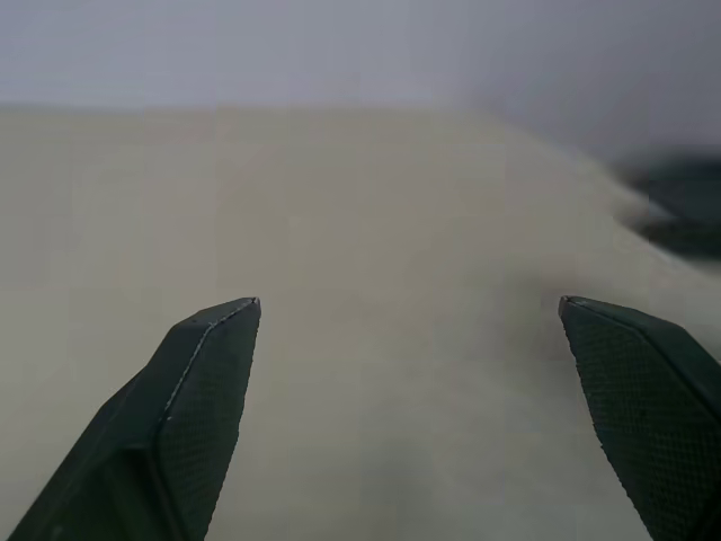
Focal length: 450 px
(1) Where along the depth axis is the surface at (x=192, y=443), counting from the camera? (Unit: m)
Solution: It's about 0.066 meters away.
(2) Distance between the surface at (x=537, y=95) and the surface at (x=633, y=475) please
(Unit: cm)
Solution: Around 92.8 centimeters, point to point.
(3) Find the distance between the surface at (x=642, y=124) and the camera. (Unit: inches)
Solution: It's roughly 34.4 inches from the lens.
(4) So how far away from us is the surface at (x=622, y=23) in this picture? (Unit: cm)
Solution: Roughly 83.2 centimeters.
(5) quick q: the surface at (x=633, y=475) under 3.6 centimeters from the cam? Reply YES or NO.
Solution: NO.
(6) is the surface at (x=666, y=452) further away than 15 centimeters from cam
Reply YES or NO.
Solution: NO.
